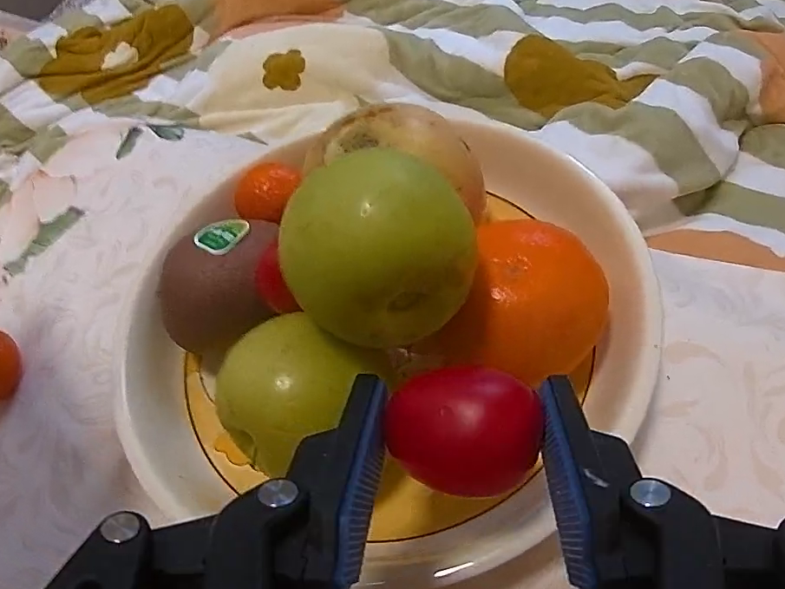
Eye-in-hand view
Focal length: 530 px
Comparing how far the apple @ (x=378, y=239) and the large orange @ (x=533, y=317) are from the camera, the nearer is the apple.
The breadth of the apple @ (x=378, y=239) is about fifty millimetres.
Comparing the kiwi with the red tomato @ (x=465, y=431), the object at greater depth is the kiwi.
